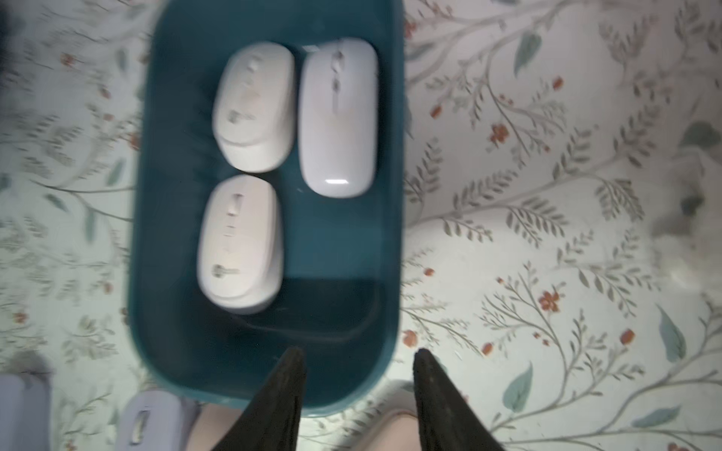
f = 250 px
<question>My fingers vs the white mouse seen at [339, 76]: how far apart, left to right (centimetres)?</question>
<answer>1.5 cm to the left</answer>
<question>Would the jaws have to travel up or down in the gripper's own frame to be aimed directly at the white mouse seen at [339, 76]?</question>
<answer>Up</answer>
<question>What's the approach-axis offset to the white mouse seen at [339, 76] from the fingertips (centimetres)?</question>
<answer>About 13.8 cm</answer>
